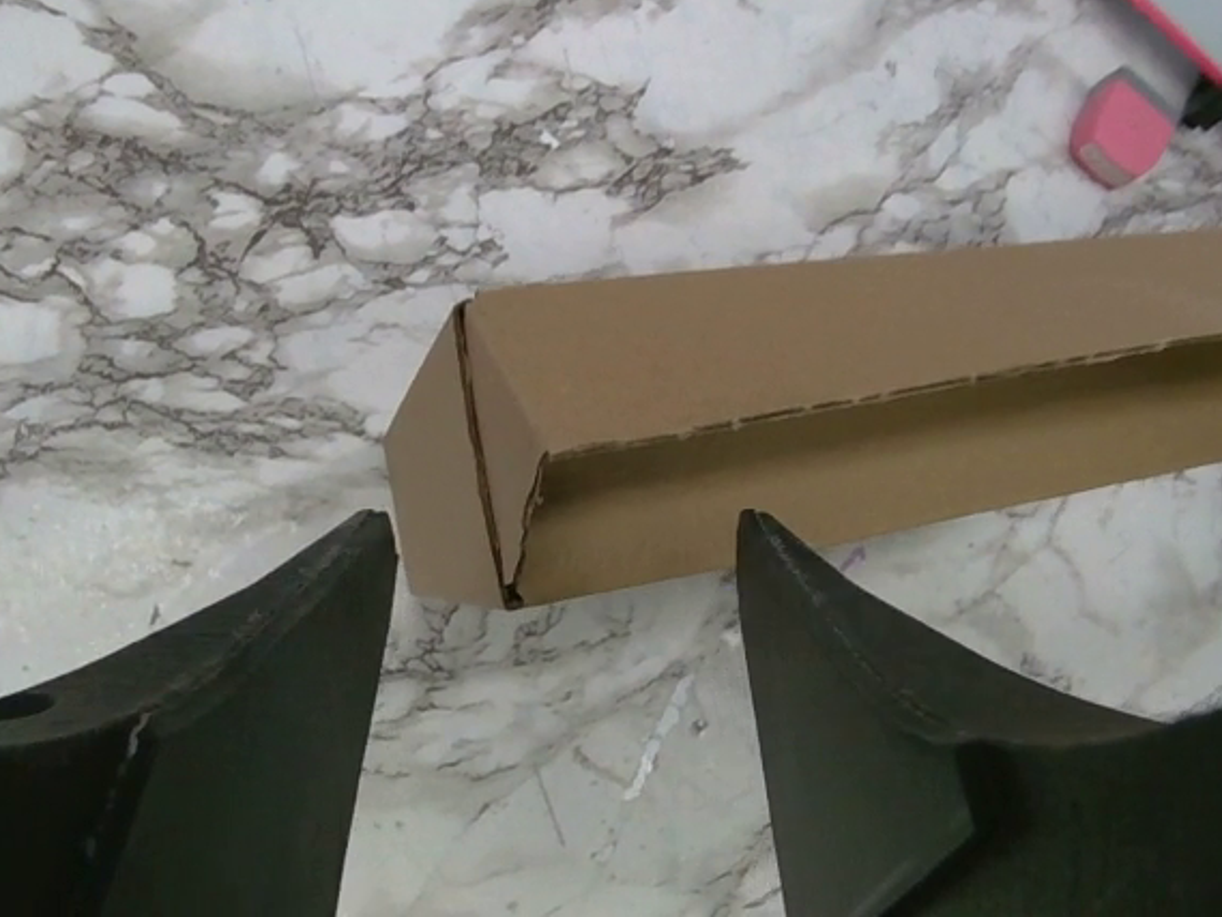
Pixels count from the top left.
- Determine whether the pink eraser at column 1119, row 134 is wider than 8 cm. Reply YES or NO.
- NO
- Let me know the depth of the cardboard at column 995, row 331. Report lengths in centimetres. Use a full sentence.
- Seen from the camera, the cardboard at column 995, row 331 lies at a depth of 19.6 cm.
